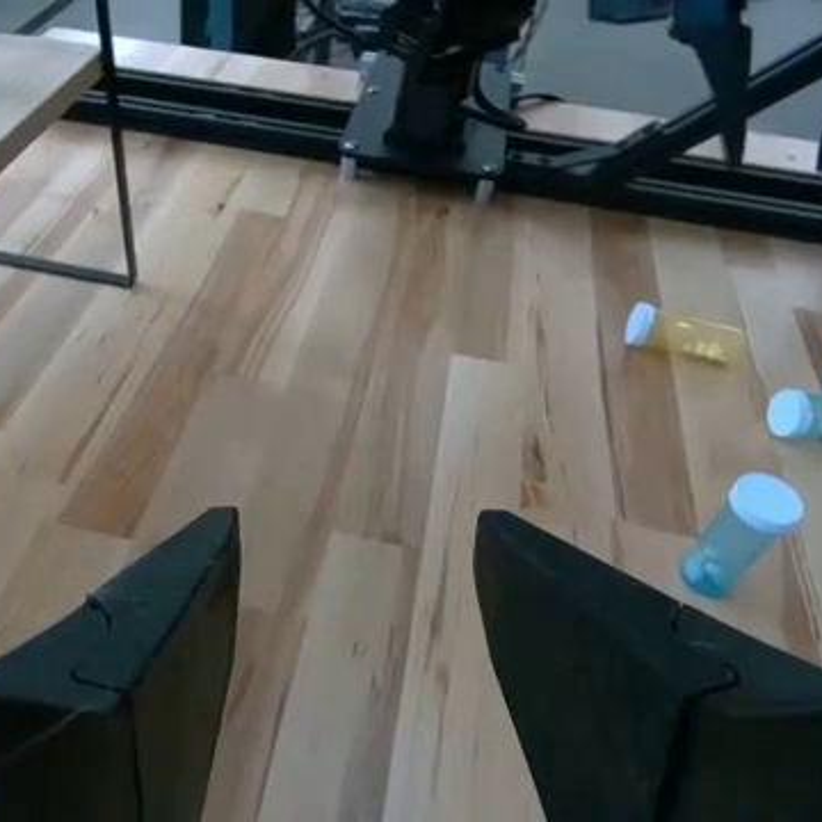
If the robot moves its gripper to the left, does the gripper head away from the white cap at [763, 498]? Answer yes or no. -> Yes.
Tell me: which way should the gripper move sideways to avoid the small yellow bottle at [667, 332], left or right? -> Left.
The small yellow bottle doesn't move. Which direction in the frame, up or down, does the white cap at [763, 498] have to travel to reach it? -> Up.
